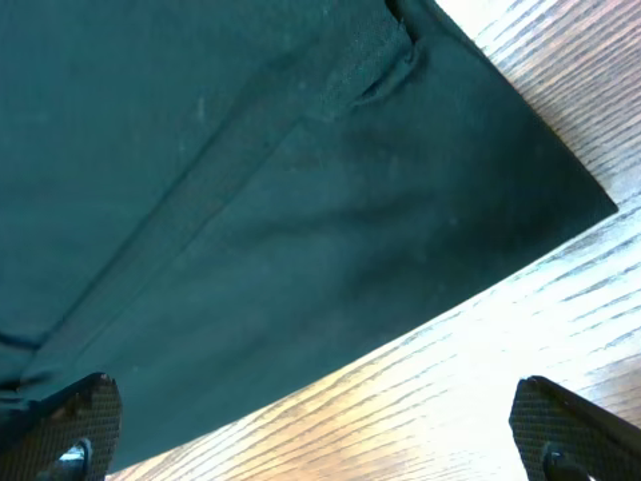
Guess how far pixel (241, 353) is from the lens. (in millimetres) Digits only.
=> 273
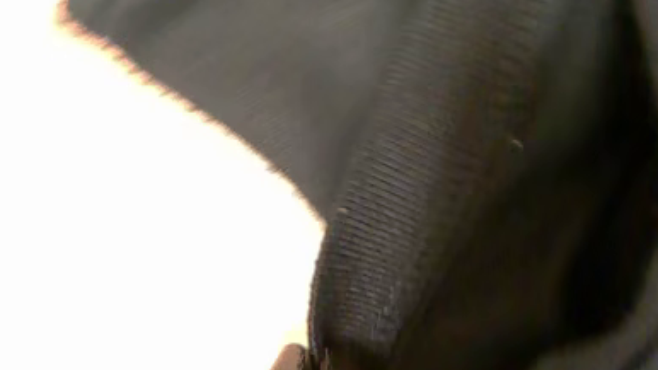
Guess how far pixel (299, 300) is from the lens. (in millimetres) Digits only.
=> 120
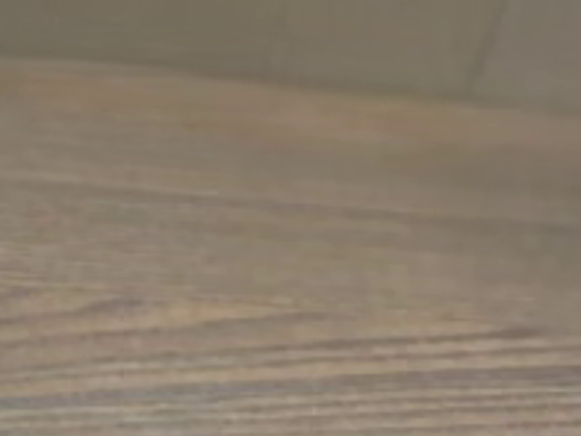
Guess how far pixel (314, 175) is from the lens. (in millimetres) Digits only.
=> 553
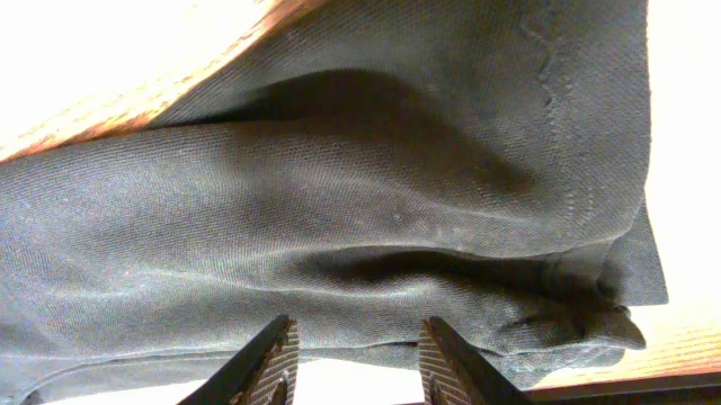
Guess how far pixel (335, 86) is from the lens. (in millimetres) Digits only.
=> 96
